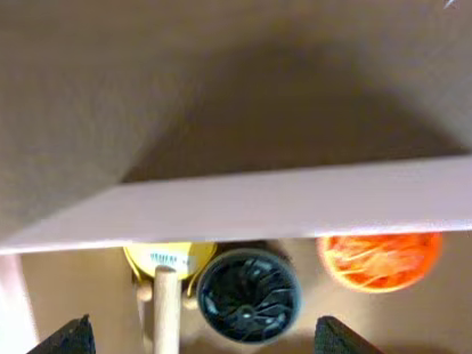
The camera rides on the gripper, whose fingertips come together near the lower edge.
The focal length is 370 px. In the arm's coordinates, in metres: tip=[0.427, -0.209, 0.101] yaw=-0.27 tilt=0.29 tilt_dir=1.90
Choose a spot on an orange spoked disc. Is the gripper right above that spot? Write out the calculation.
Orange spoked disc: pixel (381, 263)
Where the gripper would land: (239, 225)
Offset right in the picture ≈ 0.067 m
Offset up in the picture ≈ -0.007 m
Picture right, in the arm's axes = (cos(yaw), sin(yaw)) = (cos(-0.27), sin(-0.27)) = (0.964, -0.267)
Picture up, in the arm's axes = (-sin(yaw), cos(yaw)) = (0.267, 0.964)
Move = offset right × picture right + offset up × picture up = 0.067 × (0.964, -0.267) + (-0.007) × (0.267, 0.964) = (0.063, -0.025) m
Target = tip + move = (0.427, -0.209) + (0.063, -0.025) = (0.490, -0.234) m
Distance to move = √(0.063² + (-0.025)²) = 0.068 m
Lined up (within 0.02 m)? 0.068 ≥ 0.02, so no
